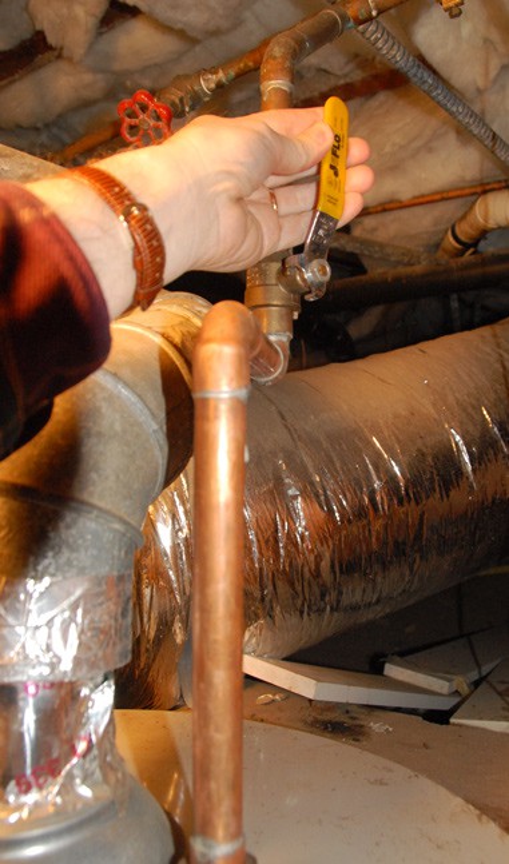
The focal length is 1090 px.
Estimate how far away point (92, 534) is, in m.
0.612
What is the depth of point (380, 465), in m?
1.080
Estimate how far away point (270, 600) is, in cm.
99.0
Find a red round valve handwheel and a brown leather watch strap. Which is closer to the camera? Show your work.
Red round valve handwheel: pixel (144, 119), depth ≈ 74.9 cm
Brown leather watch strap: pixel (136, 230), depth ≈ 59.9 cm
Compare the depths: 59.9 < 74.9
Answer: brown leather watch strap
